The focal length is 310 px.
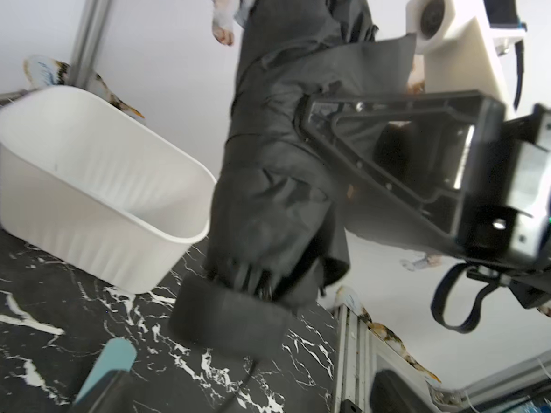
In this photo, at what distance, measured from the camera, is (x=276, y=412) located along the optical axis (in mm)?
431

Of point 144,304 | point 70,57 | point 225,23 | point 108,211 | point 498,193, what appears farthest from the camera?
point 70,57

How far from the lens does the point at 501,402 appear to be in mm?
652

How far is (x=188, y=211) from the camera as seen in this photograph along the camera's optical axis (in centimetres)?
45.8

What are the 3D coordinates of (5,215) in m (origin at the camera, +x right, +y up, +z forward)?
(-0.310, -0.010, 0.336)

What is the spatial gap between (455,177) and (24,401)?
380mm

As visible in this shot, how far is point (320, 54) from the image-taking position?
0.129m

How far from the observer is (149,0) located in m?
0.551

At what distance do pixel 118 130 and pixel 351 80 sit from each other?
1.247 ft

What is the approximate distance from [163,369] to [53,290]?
15.6 cm

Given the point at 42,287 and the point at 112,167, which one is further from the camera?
the point at 112,167

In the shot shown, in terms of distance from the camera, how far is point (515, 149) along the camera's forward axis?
0.114 metres

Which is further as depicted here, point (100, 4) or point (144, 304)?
point (100, 4)

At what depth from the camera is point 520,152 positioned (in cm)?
11.3

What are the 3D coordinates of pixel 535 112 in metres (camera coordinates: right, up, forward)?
(0.090, 0.030, 0.115)

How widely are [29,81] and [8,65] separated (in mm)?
54

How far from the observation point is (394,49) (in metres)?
0.145
